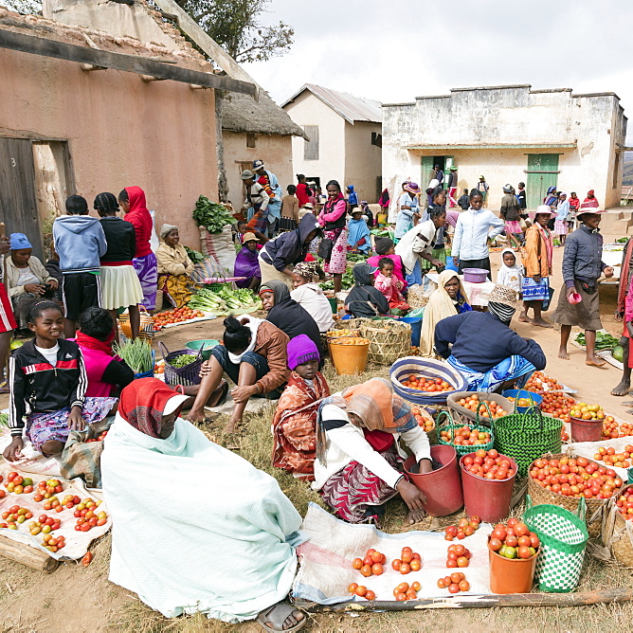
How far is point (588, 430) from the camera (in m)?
4.73
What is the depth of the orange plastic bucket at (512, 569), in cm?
303.5
